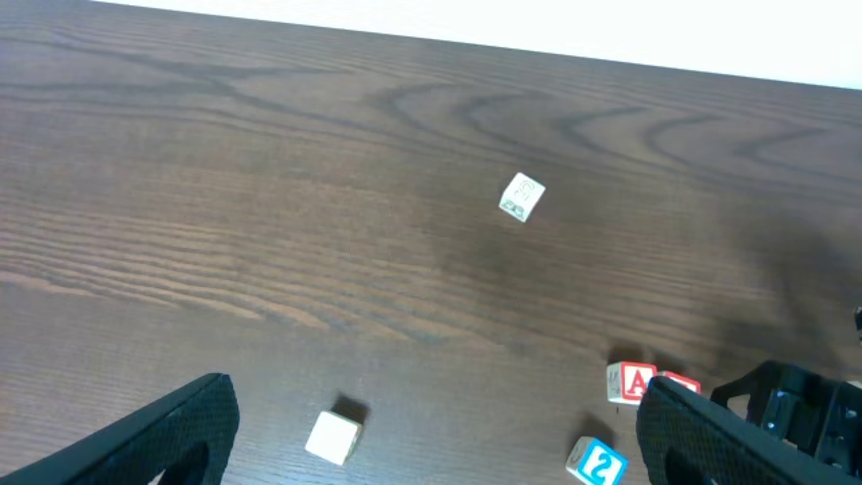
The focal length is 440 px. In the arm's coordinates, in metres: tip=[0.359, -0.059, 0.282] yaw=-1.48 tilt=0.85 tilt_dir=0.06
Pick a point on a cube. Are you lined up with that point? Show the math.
Cube: pixel (333, 437)
Where the gripper would land if it went straight down: (417, 418)
Offset right in the image ≈ -0.063 m
Offset up in the image ≈ -0.013 m
Image right, in the arm's axes = (cos(yaw), sin(yaw)) = (cos(-1.48), sin(-1.48)) = (0.091, -0.996)
Image up, in the arm's axes = (-sin(yaw), cos(yaw)) = (0.996, 0.091)
Move = offset right × image right + offset up × image up = -0.063 × (0.091, -0.996) + (-0.013) × (0.996, 0.091) = (-0.019, 0.062) m
Target = tip + move = (0.359, -0.059) + (-0.019, 0.062) = (0.340, 0.003) m
Distance to move = √((-0.019)² + 0.062²) = 0.065 m
Lined up (within 0.02 m)? 0.065 ≥ 0.02, so no
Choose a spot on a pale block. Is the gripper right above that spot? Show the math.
Pale block: pixel (525, 190)
Where the gripper would land if it went straight down: (417, 418)
Offset right in the image ≈ 0.097 m
Offset up in the image ≈ 0.200 m
Image right, in the arm's axes = (cos(yaw), sin(yaw)) = (cos(-1.48), sin(-1.48)) = (0.091, -0.996)
Image up, in the arm's axes = (-sin(yaw), cos(yaw)) = (0.996, 0.091)
Move = offset right × image right + offset up × image up = 0.097 × (0.091, -0.996) + 0.200 × (0.996, 0.091) = (0.208, -0.078) m
Target = tip + move = (0.359, -0.059) + (0.208, -0.078) = (0.567, -0.137) m
Distance to move = √(0.208² + (-0.078)²) = 0.222 m
Lined up (within 0.02 m)? 0.222 ≥ 0.02, so no
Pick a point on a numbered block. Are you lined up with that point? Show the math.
Numbered block: pixel (629, 375)
Where the gripper would land if it went straight down: (417, 418)
Offset right in the image ≈ 0.170 m
Offset up in the image ≈ 0.034 m
Image right, in the arm's axes = (cos(yaw), sin(yaw)) = (cos(-1.48), sin(-1.48)) = (0.091, -0.996)
Image up, in the arm's axes = (-sin(yaw), cos(yaw)) = (0.996, 0.091)
Move = offset right × image right + offset up × image up = 0.170 × (0.091, -0.996) + 0.034 × (0.996, 0.091) = (0.049, -0.166) m
Target = tip + move = (0.359, -0.059) + (0.049, -0.166) = (0.408, -0.225) m
Distance to move = √(0.049² + (-0.166)²) = 0.173 m
Lined up (within 0.02 m)? 0.173 ≥ 0.02, so no
